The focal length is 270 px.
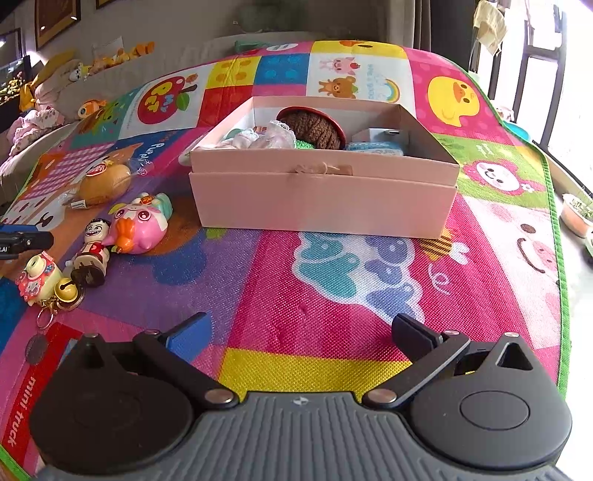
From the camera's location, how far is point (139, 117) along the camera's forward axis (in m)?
0.47

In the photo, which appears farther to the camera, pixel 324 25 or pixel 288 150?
pixel 324 25

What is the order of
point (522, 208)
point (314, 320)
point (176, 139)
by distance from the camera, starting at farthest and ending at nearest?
point (176, 139) → point (522, 208) → point (314, 320)

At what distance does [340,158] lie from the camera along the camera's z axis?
175 mm

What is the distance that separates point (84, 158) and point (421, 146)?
0.63 meters

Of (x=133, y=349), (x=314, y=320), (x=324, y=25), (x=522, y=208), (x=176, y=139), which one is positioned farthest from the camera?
(x=324, y=25)

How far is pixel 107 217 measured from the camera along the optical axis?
24.2 centimetres

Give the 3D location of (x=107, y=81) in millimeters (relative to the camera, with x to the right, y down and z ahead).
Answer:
(-1115, -980, 1078)

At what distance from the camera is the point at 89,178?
0.789ft

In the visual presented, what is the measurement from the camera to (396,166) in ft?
0.57

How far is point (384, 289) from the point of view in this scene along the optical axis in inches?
6.90

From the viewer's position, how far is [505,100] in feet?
7.16

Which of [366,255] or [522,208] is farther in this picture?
[522,208]

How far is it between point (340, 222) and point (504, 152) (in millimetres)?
378

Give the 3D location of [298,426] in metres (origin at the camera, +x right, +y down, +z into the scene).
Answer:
(0.000, 0.036, 0.048)

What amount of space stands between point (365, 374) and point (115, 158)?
0.47 meters

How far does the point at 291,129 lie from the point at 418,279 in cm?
17.3

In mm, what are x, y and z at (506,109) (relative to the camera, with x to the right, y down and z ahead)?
(2179, -1488, 2024)

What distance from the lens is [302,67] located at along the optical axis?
0.45 m

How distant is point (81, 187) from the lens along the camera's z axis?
0.24 m

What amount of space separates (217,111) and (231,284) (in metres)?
0.41

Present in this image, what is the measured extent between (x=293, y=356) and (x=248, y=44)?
3.872ft

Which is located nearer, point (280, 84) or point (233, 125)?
point (233, 125)
